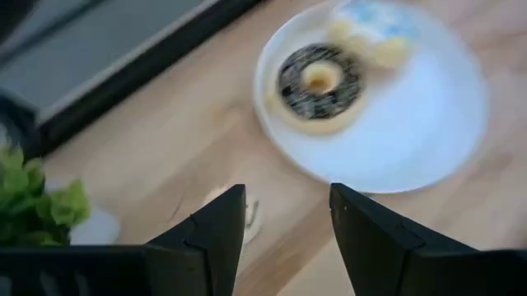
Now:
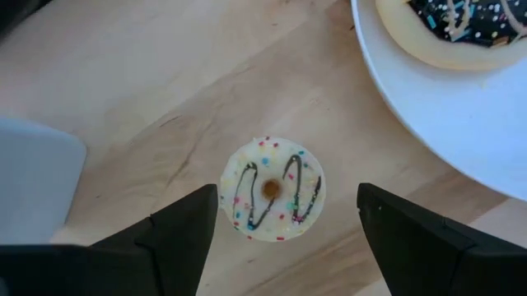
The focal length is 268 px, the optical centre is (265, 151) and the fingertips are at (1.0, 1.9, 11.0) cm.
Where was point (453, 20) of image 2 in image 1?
[303, 111]
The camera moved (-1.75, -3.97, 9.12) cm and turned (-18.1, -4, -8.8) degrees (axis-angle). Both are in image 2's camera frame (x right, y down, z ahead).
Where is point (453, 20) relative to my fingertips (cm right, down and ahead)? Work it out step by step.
Match in image 1: (303, 111)
Lens distortion: small
Without the rotation = (303, 111) rotated by (18.1, 4, 8.8) degrees = (341, 25)
Parallax in x = 341 - 453 = -112 px
Pixels from centre = 341 - 265 = 76 px
Depth = (focal length * move right - pixels from centre * move ahead) / parallax = (268 * (-1.75) - 76 * 9.12) / (-112) = (-469 - 693.12) / (-112) = -1162.12 / (-112) = 10.4 cm
Right of the camera: about 7.4 cm
Down from the camera: about -5.2 cm
Offset = (right, down, depth) - fingertips = (7.4, -5.2, 10.4) - (1.0, 1.9, 11.0) = (6.4, -7.1, -0.6) cm
Between the fingers? no
